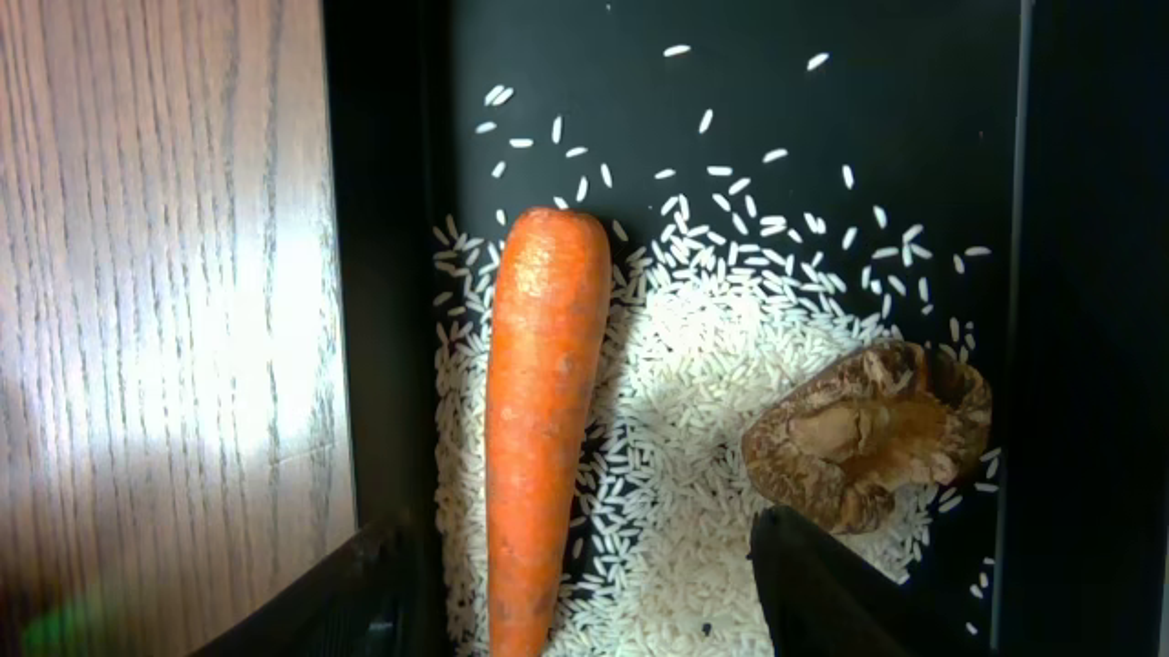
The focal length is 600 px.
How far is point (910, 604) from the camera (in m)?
0.063
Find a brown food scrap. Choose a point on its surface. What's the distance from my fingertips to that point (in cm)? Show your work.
Where the fingertips would meet: at (582, 539), depth ≈ 9.5 cm
Brown food scrap: at (879, 427), depth ≈ 15.1 cm
Forward = object depth - fingertip depth = 15.1 - 9.5 = 5.6 cm
Right of the fingertips ≈ 7.5 cm
Down from the fingertips ≈ -0.9 cm
Total distance = sqrt(forward^2 + right^2 + down^2) = sqrt(5.6^2 + 7.5^2 + (-0.9)^2) = 9.4 cm
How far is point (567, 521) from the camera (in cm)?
16.2
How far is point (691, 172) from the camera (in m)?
0.165
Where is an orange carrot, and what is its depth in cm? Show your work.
Pixel: (550, 316)
Opposite edges: (487, 428), (579, 439)
Apparent size = sqrt((579 - 487)^2 + (439 - 428)^2) = 93 px
True size ≈ 2.4 cm
Distance = focal length * true size / apparent size = 600 * 2.4 / 93 = 15.5 cm
